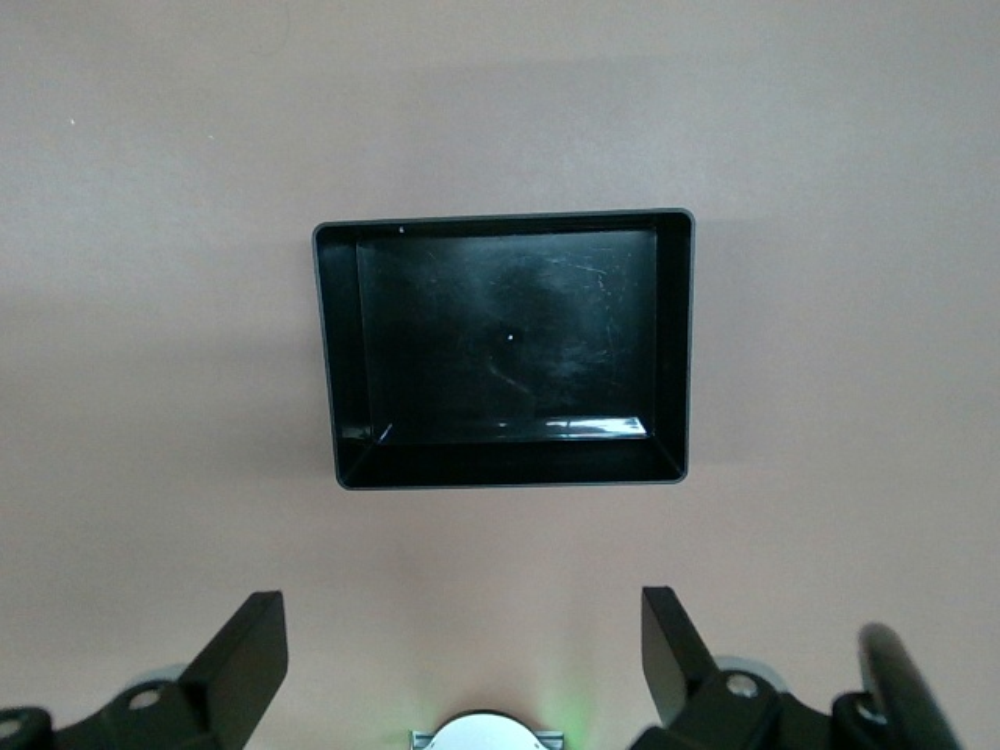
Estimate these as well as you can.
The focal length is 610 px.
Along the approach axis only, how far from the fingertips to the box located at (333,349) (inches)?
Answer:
15.3
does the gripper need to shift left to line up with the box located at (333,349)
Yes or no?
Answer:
Yes
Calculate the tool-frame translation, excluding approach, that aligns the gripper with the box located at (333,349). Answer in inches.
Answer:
5.5 left, 1.6 up
